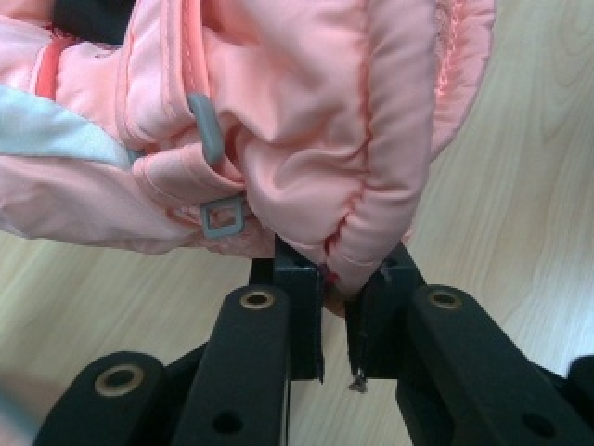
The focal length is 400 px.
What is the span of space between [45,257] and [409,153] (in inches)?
13.18

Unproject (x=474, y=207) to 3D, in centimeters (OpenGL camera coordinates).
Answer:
(10.6, 0.9, -24.2)

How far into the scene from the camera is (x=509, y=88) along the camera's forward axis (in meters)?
0.28

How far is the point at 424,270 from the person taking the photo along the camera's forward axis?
232mm

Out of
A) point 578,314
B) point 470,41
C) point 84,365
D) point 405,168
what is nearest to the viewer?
point 405,168

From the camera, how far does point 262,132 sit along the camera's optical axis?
0.221ft

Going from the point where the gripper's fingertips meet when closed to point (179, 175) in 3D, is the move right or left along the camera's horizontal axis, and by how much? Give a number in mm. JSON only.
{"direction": "left", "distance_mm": 30}

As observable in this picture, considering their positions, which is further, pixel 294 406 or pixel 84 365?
pixel 84 365

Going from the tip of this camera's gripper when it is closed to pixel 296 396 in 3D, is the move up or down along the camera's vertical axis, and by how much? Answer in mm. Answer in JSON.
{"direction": "down", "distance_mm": 86}

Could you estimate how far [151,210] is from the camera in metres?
0.09

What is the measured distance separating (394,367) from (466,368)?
2.8 centimetres

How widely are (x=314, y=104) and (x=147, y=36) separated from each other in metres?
0.04

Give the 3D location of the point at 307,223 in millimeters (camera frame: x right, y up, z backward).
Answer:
(2, 0, -72)

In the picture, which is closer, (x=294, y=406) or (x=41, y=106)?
(x=41, y=106)

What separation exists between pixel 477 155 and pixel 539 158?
34mm

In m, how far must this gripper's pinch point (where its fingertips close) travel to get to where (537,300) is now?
0.15

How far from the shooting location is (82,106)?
0.08 meters

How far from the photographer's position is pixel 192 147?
0.241ft

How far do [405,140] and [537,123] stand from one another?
0.804ft

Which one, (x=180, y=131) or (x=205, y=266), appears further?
(x=205, y=266)

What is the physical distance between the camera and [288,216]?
71 millimetres

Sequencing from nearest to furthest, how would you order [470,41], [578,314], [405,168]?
[405,168] → [470,41] → [578,314]

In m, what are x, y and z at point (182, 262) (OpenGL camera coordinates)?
(-0.079, -0.028, -0.277)

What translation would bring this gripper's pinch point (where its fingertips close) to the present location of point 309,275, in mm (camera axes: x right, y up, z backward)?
(-5, -2, 37)

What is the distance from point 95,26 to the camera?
0.10 metres

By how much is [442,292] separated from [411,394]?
20mm

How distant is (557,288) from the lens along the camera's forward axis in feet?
0.69
